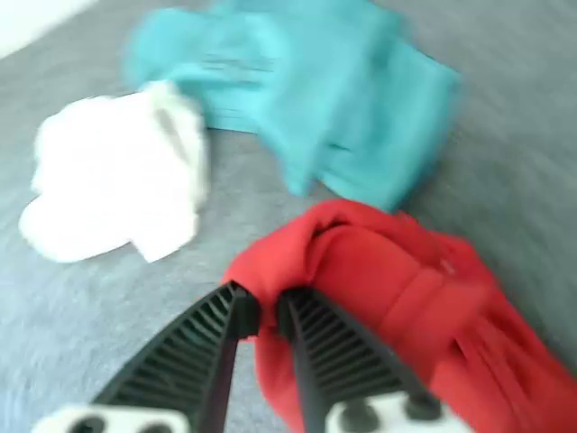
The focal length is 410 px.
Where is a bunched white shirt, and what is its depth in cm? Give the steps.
Position in the image: (118, 180)
Opposite edges: (114, 97), (114, 248)
Span in pixels = 248 - 97 = 151 px
Physical span ≈ 12.3 cm
Distance from the camera = focal length * physical span / span in pixels = 410 * 12.3 / 151 = 33.4 cm
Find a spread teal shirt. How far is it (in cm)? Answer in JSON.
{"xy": [316, 99], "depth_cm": 27.3}
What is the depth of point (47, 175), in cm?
34.6
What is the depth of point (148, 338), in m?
0.322
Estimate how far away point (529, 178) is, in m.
0.252
